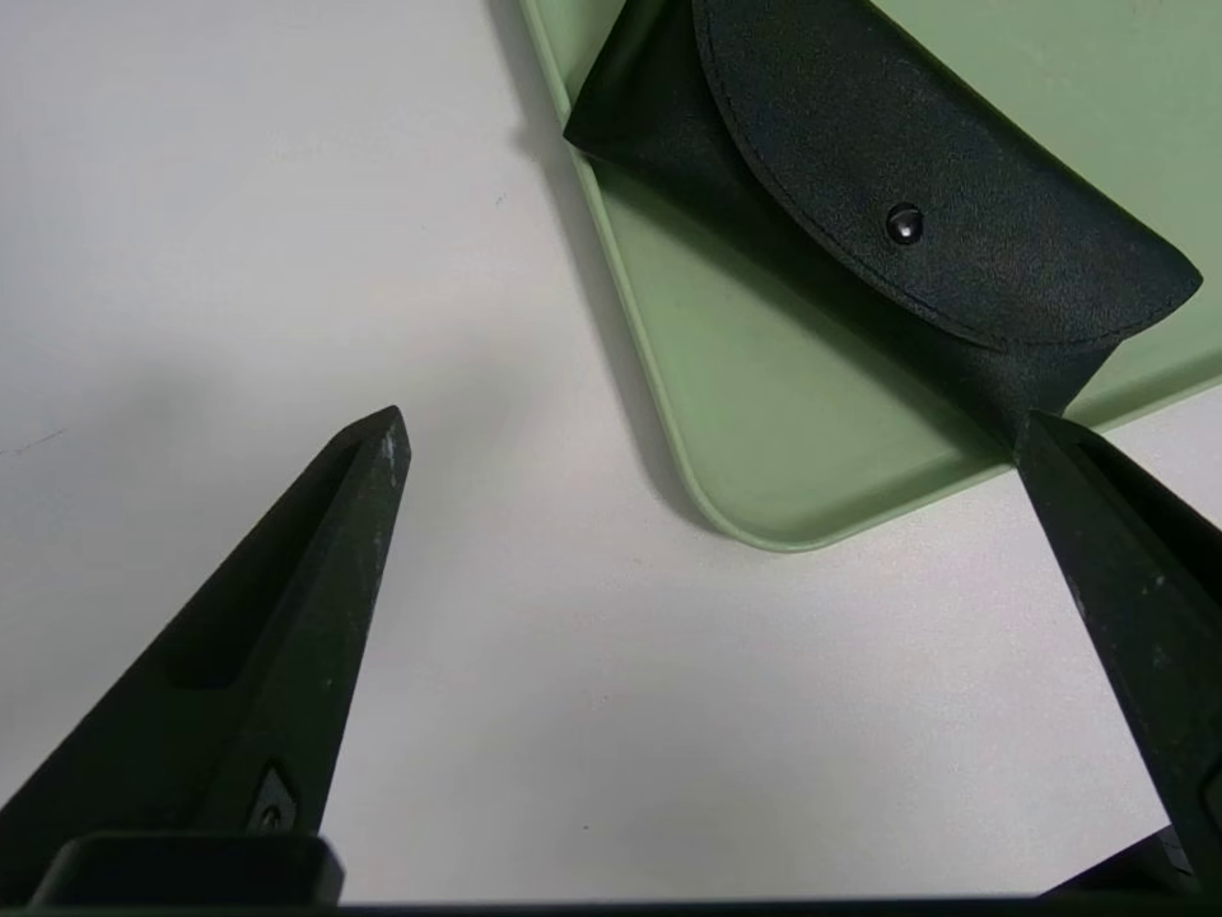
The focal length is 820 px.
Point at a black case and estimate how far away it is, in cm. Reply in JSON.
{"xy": [774, 106], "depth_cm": 19.5}
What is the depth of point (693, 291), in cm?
23.2
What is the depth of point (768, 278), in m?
0.237
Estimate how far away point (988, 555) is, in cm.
25.8
